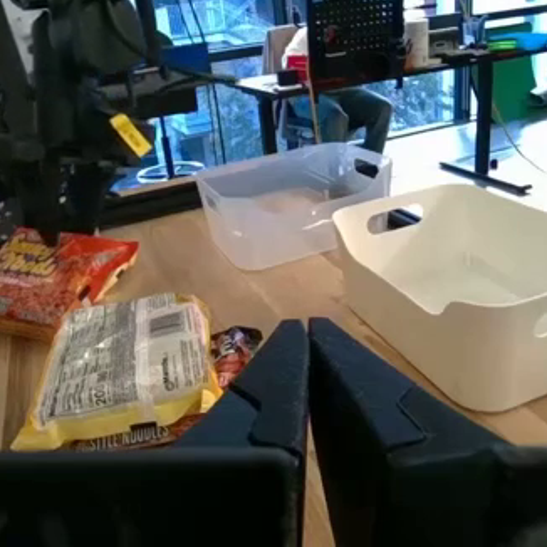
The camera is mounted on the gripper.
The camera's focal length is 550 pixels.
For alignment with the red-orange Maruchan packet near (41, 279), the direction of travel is left.
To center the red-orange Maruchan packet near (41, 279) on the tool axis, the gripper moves 210 mm to the left and 147 mm down.
